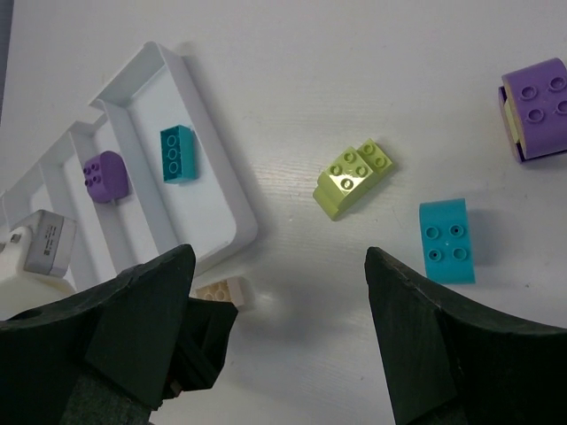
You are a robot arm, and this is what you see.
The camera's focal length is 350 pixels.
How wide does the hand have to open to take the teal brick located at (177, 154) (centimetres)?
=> 3.9 cm
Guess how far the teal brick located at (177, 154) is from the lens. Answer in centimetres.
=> 40.5 cm
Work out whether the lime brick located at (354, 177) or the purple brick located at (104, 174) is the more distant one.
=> The purple brick
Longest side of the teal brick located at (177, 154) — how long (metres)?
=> 0.067 m
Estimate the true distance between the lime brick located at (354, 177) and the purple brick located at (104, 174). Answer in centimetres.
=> 32.1 cm
